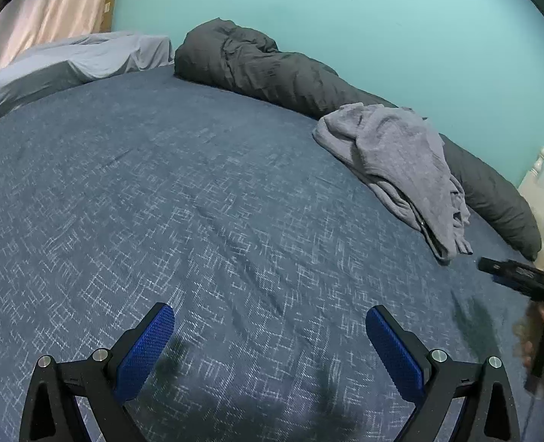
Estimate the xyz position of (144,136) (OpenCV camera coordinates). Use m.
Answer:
(-0.202, -0.138, 0.317)

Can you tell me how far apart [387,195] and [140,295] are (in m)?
0.408

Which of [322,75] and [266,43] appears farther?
[266,43]

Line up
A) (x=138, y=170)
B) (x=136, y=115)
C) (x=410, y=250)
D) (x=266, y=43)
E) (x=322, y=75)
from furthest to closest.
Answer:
(x=266, y=43)
(x=322, y=75)
(x=136, y=115)
(x=410, y=250)
(x=138, y=170)

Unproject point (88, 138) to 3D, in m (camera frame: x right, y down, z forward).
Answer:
(-0.286, -0.136, 0.268)

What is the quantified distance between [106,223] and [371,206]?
1.203 ft

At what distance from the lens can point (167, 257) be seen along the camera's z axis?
0.178 metres

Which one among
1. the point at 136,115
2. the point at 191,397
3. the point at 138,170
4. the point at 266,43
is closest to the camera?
the point at 191,397

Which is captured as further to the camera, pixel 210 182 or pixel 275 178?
pixel 275 178

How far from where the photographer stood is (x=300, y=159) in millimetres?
402

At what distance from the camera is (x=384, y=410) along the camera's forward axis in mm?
131

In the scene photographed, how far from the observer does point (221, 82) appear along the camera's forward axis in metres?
0.610

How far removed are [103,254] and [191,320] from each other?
93 millimetres

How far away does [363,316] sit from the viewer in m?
0.197

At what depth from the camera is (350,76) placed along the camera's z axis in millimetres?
834

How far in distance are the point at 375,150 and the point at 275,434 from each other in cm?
46.9

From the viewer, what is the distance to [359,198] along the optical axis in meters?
0.366

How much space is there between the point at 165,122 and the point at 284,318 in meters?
0.386

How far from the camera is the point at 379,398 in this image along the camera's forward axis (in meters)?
0.139

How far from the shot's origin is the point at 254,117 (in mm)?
509

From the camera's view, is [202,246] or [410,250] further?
[410,250]

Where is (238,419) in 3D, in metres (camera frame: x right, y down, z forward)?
(-0.021, 0.126, 0.108)

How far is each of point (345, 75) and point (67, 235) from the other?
41.99 inches
